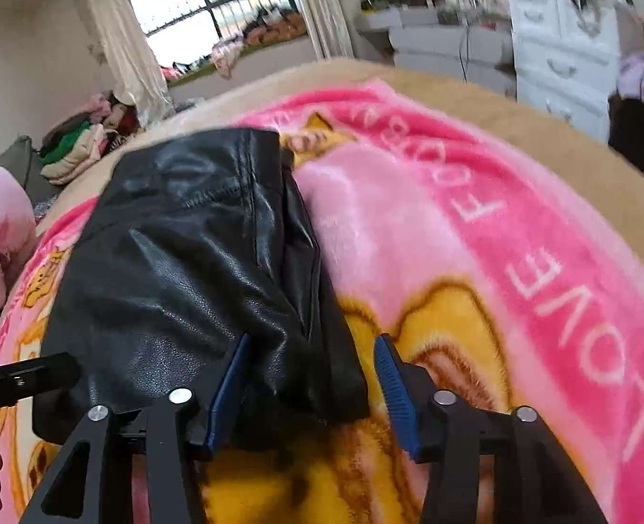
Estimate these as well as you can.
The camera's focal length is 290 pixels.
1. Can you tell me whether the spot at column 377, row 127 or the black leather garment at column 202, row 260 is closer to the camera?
the black leather garment at column 202, row 260
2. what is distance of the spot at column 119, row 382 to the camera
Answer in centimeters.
10.3 centimeters
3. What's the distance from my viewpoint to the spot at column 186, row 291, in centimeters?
13.6 centimeters
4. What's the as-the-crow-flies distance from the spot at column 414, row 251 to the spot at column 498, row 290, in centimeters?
6.4 centimeters
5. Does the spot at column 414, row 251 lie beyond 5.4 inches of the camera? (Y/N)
Y
